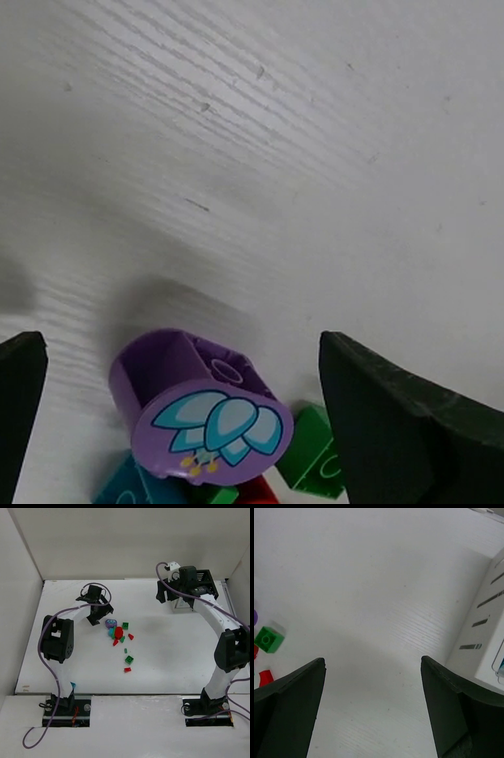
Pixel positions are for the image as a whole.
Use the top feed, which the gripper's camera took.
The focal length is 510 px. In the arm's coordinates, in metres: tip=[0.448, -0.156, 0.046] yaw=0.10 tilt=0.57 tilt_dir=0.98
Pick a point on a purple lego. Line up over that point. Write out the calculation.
Purple lego: at (201, 410)
Going straight down, the gripper lands at: (149, 300)
Error right in the picture ≈ 0.006 m
Error up in the picture ≈ -0.027 m
Picture right, in the arm's axes = (cos(yaw), sin(yaw)) = (cos(0.10), sin(0.10)) = (0.995, 0.100)
Picture up, in the arm's axes = (-sin(yaw), cos(yaw)) = (-0.100, 0.995)
Move = error right × picture right + error up × picture up = 0.006 × (0.995, 0.100) + (-0.027) × (-0.100, 0.995) = (0.009, -0.026) m
Goal = tip + move = (0.448, -0.156) + (0.009, -0.026) = (0.457, -0.182) m
Length of the move = √(0.009² + (-0.026)²) = 0.028 m
Already lined up (within 0.02 m)? 0.028 ≥ 0.02, so no
